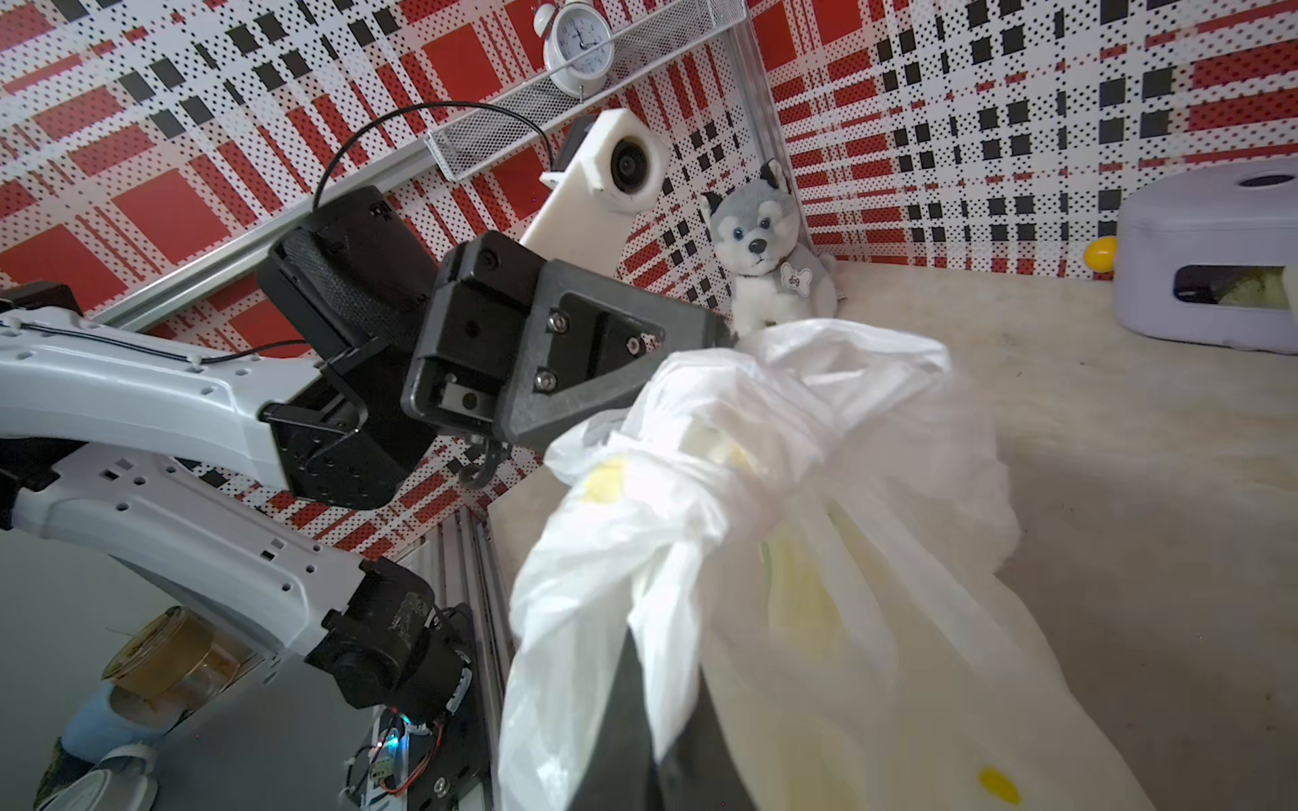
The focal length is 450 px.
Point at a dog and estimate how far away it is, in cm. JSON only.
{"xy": [781, 282], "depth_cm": 60.4}
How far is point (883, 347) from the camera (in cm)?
11.6
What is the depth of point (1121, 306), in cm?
41.9
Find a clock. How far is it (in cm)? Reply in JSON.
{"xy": [574, 32], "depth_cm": 54.0}
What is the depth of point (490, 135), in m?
0.58
